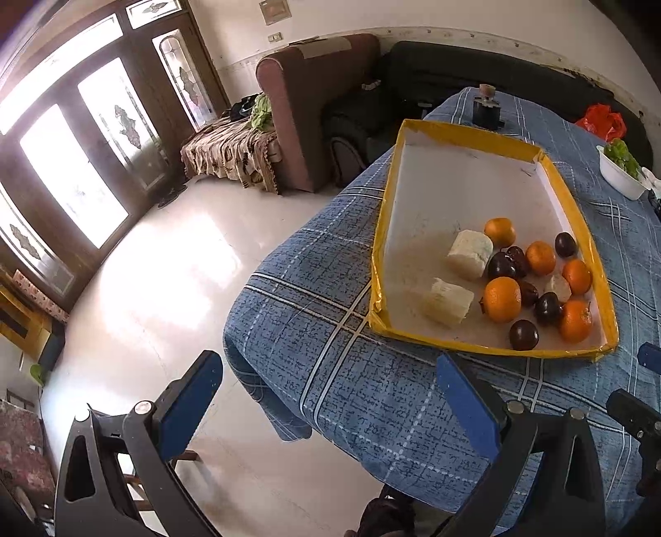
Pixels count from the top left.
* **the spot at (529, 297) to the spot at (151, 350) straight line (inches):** 62
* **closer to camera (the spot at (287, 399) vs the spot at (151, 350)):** spot at (287, 399)
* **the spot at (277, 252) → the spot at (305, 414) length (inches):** 6
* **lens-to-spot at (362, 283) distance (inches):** 9
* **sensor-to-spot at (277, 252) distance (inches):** 10
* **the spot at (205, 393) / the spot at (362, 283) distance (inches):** 6
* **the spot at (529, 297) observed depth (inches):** 7
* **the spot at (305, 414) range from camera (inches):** 7
